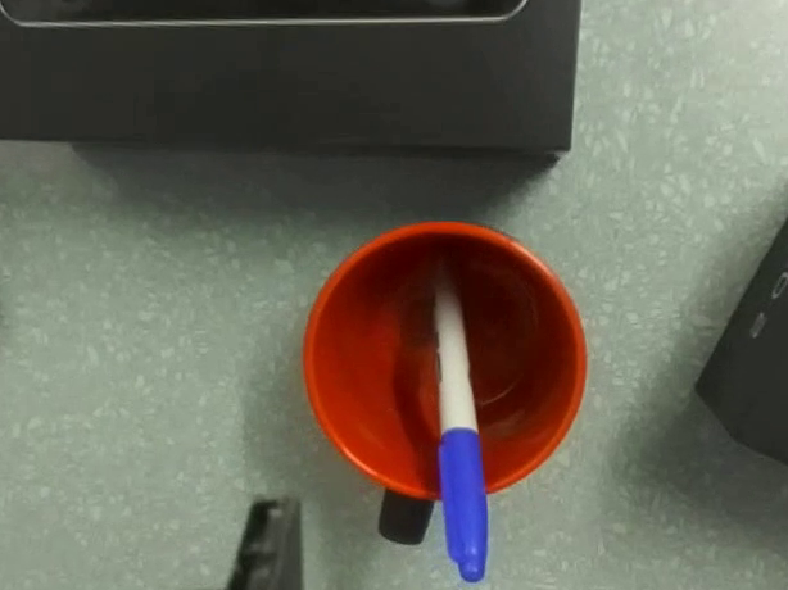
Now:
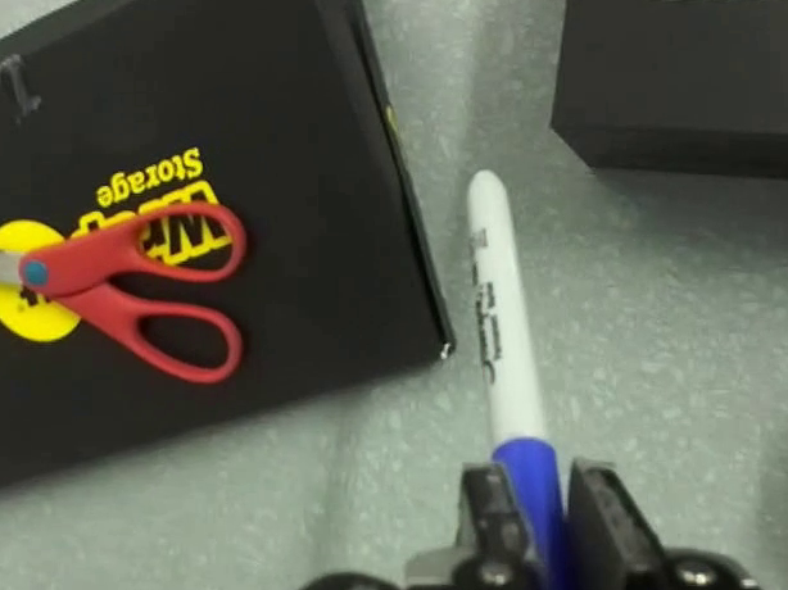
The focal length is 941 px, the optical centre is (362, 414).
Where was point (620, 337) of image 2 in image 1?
[119, 293]
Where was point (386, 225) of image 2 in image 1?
out of view
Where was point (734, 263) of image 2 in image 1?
[195, 225]
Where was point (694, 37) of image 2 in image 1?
[49, 67]
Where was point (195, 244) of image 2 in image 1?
out of view
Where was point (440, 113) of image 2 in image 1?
out of view
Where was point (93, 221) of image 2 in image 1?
out of view
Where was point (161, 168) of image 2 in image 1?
out of view
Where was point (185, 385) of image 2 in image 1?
out of view
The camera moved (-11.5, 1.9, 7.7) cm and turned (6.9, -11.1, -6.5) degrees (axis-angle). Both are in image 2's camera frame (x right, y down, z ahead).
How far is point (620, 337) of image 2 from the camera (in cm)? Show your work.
Same point in image 1: (119, 293)
Lens distortion: small
Corrected for the turn = (119, 293) rotated by (-6.9, 11.1, 6.5) degrees = (316, 393)
Parallax in x = 316 − 620 = -304 px
Pixels from centre = 316 − 362 = -46 px
Depth = (focal length × move right − pixels from centre × move ahead) ÷ parallax = (941 × (-11.5) − (-46) × 7.7) ÷ (-304) = (-10821.5 − (-354.2)) ÷ (-304) = -10467.3 ÷ (-304) = 34.4 cm
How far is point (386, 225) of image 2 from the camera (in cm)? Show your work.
Same point in image 1: out of view, so can't triangulate
Depth by eye ≈ 34.0 cm
